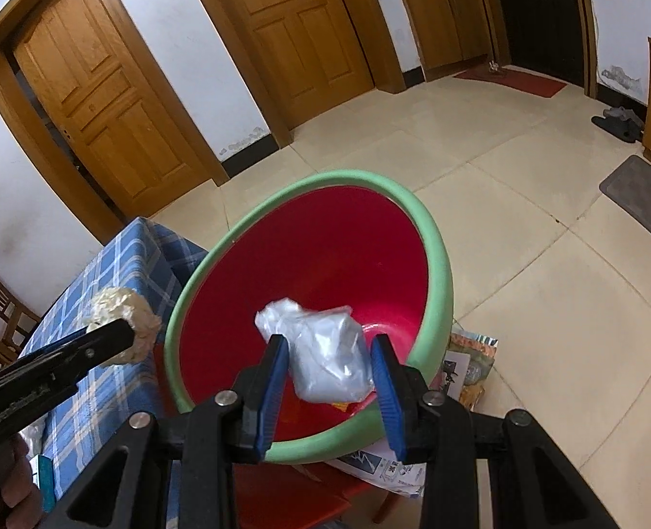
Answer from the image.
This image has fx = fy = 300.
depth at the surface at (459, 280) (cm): 75.1
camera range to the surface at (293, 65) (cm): 162.3
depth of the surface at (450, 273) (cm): 17.0
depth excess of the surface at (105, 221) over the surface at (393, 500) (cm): 119.9
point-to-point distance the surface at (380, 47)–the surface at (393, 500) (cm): 220.7
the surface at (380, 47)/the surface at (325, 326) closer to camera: surface at (325, 326)
